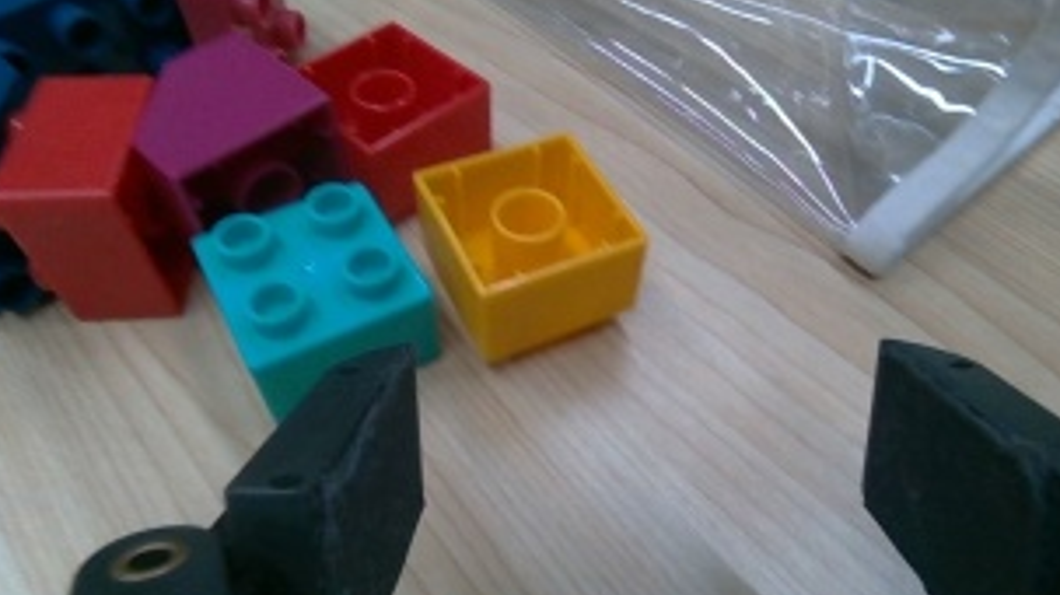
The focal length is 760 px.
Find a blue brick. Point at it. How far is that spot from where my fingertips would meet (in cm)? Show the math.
Where the fingertips would meet: at (639, 384), depth ≈ 11.2 cm
Blue brick: at (320, 288), depth ≈ 12.8 cm
Forward = object depth - fingertip depth = 12.8 - 11.2 = 1.6 cm
Right of the fingertips ≈ -5.2 cm
Down from the fingertips ≈ -1.5 cm
Total distance = √(forward² + right² + down²) = √(1.6² + (-5.2)² + (-1.5)²) = 5.6 cm
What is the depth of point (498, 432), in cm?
13.5
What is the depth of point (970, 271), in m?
0.165
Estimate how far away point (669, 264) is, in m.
0.161
